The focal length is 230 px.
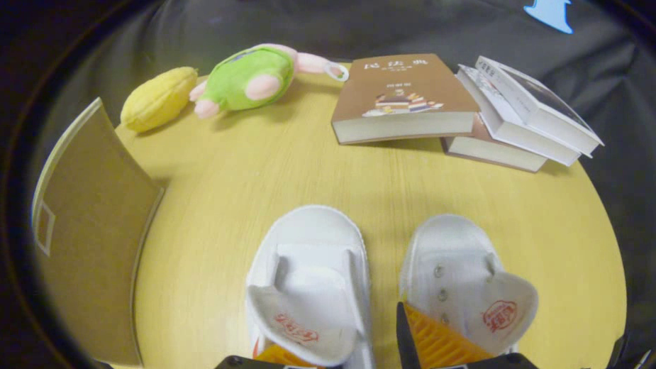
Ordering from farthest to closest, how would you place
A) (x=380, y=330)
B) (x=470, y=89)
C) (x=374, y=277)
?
(x=470, y=89) → (x=374, y=277) → (x=380, y=330)

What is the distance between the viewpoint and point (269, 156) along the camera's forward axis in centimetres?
28.2

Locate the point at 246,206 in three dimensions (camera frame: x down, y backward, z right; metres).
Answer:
(0.023, -0.239, -0.088)

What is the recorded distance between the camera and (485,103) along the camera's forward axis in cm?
26.1

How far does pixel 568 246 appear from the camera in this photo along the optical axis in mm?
167

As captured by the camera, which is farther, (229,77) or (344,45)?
(344,45)

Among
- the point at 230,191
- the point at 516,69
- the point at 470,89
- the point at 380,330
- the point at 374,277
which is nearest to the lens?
the point at 380,330

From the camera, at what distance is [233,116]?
1.141 ft

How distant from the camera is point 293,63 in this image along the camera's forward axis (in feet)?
1.00

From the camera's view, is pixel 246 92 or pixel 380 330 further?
pixel 246 92

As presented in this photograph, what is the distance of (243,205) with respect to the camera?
24.0 centimetres

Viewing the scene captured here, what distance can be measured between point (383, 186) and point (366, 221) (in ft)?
0.17

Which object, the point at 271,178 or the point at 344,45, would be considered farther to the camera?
the point at 344,45

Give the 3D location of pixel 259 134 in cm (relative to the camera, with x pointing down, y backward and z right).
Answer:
(-8.2, -31.1, -9.8)

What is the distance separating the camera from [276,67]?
276 mm

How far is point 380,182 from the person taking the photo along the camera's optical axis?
24.6 cm

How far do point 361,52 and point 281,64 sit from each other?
16.76 inches

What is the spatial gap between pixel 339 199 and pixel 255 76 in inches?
8.42

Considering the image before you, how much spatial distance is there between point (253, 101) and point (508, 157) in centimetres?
35.7

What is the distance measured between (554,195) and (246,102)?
46.7 cm

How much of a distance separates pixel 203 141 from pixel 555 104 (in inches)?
21.87

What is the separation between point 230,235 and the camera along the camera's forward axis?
0.718ft

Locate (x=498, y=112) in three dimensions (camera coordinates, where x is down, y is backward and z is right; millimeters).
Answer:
(-119, -228, 208)
